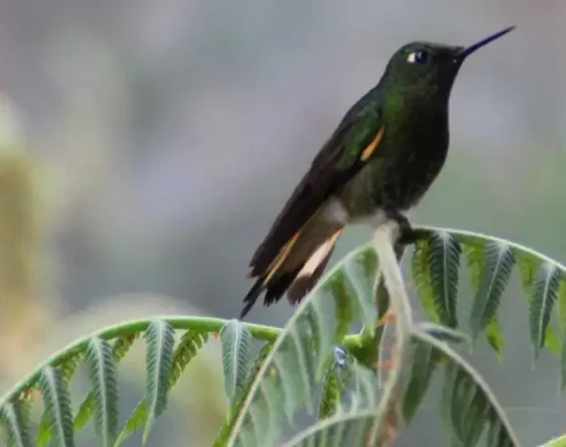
range to the green leaf @ (158, 369):
29.7 cm.
distance the hummingbird @ (364, 169) to the green leaf @ (158, 369):
9.8 cm.
the hummingbird @ (364, 169) depth estimate:
36.0 cm.
pixel (92, 258) depth from viewpoint:
47.3 cm.
pixel (92, 258) → pixel (491, 129) length:
16.6 cm.
camera depth of pixel (51, 107):
47.2 cm.
direct distance pixel (51, 107)–pixel (263, 202):
9.2 cm.
range to pixel (263, 202):
48.2 cm.
